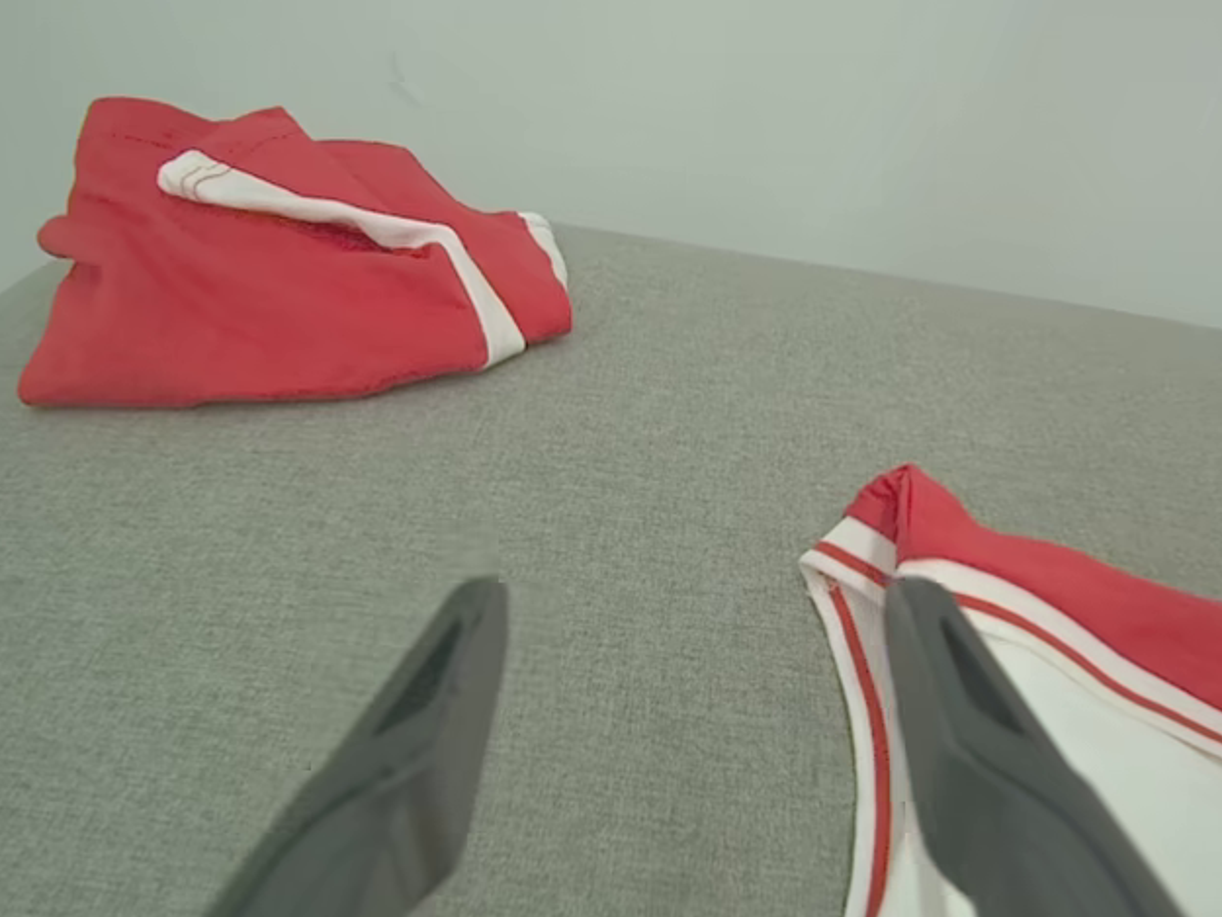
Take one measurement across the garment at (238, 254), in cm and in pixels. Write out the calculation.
Real size ≈ 17.5 cm
Opposite edges: (47, 250), (563, 262)
Size in pixels = √((563 - 47)² + (262 - 250)²) = 516 px
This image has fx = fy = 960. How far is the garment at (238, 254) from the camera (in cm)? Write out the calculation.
Depth = focal length · real size / size in pixels = 960 · 17.5 / 516 = 32.6 cm
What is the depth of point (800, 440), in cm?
30.7
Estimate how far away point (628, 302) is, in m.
0.384
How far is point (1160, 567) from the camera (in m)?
0.276
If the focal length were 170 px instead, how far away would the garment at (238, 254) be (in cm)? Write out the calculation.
Depth = focal length · real size / size in pixels = 170 · 17.5 / 516 = 5.8 cm
